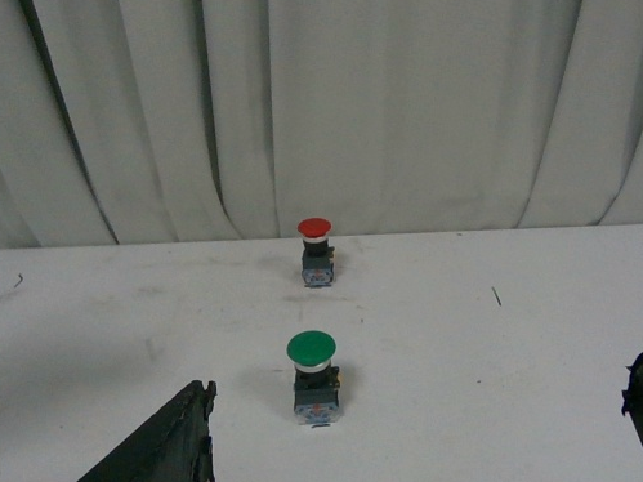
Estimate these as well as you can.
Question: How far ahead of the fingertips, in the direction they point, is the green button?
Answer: 24.0 centimeters

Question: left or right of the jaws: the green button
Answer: left

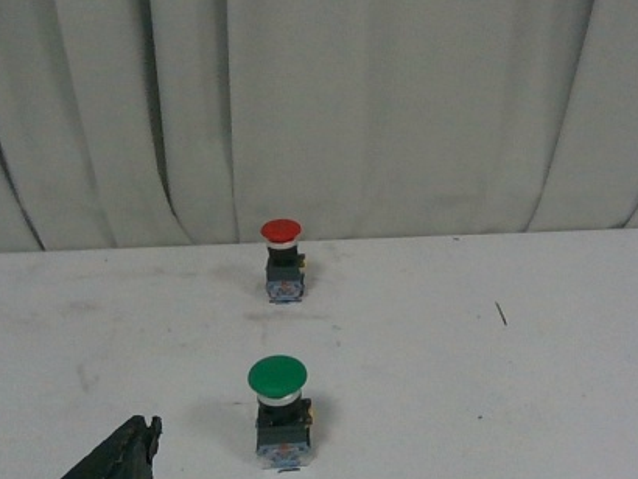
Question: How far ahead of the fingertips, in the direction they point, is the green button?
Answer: 24.0 centimeters

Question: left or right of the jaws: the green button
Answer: left

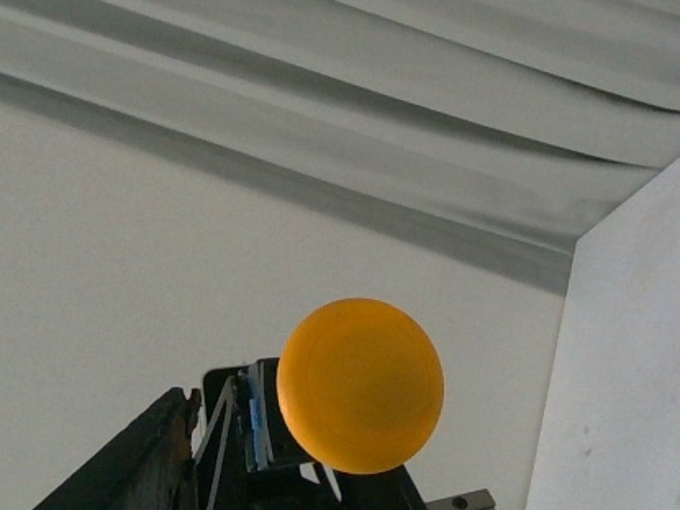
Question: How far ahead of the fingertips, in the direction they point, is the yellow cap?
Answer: 3.1 centimeters

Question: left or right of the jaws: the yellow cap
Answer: left

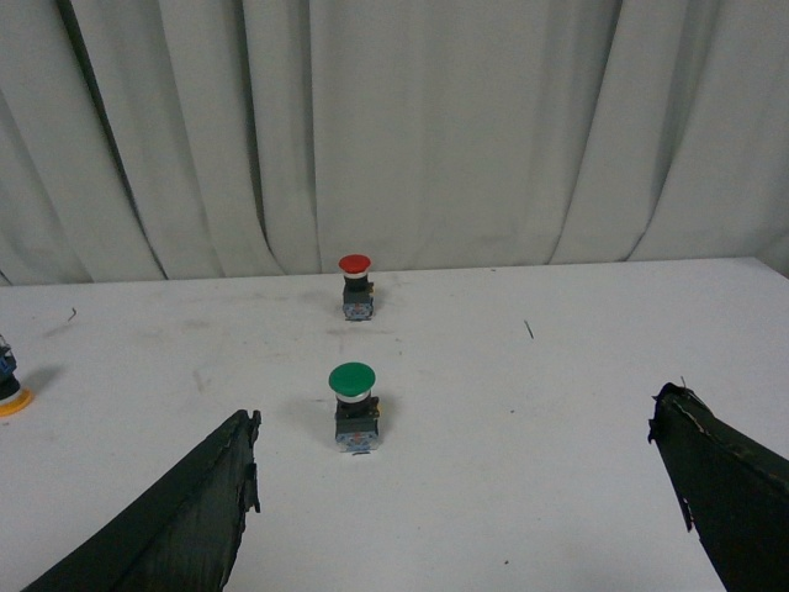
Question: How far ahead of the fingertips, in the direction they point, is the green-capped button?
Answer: 24.0 centimeters

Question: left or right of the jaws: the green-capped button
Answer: left

